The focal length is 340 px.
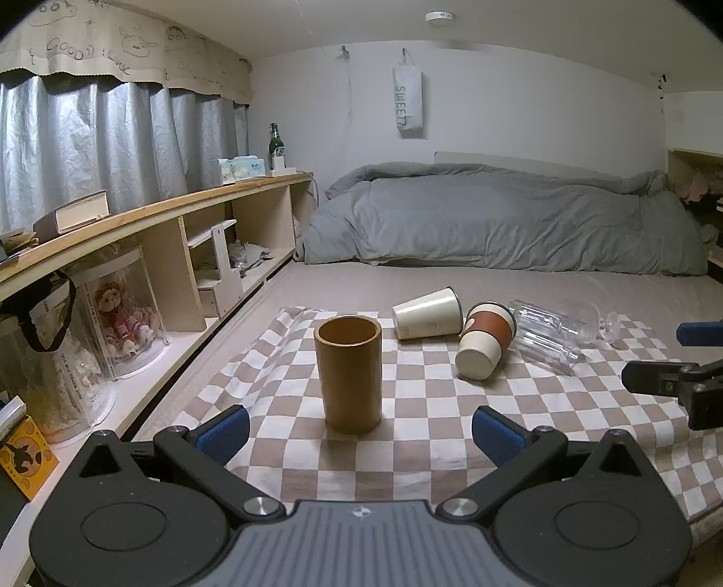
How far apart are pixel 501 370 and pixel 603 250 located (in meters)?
1.028

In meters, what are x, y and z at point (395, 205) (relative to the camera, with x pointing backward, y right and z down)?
(-1.168, 0.119, -0.458)

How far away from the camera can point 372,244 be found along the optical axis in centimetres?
114.5

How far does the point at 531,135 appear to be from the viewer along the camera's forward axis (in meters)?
1.244

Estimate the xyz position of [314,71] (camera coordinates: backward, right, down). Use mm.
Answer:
(-1206, -223, -1197)

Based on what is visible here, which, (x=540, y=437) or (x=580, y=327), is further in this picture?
(x=580, y=327)

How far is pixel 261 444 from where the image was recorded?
1.207 feet

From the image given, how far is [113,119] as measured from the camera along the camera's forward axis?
585 mm

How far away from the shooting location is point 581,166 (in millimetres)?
1262

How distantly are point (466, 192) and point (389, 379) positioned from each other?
1020 millimetres

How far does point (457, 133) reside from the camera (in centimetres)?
129.7

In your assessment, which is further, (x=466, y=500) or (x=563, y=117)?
(x=563, y=117)

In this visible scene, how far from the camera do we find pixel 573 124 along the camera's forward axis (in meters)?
1.170

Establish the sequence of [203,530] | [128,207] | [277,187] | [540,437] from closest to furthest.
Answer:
[203,530] → [540,437] → [128,207] → [277,187]

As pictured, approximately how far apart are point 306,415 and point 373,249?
841 millimetres

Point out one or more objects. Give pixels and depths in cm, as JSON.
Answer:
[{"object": "cream paper cup", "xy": [427, 314], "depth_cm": 53.3}, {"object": "tall brown cylindrical wooden cup", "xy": [348, 373], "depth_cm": 34.0}, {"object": "rumpled grey duvet", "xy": [497, 217], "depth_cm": 113.1}, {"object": "brown sleeve", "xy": [490, 322], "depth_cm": 46.2}]

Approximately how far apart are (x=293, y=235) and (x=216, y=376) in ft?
2.810

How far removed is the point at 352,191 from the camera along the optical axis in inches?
47.66
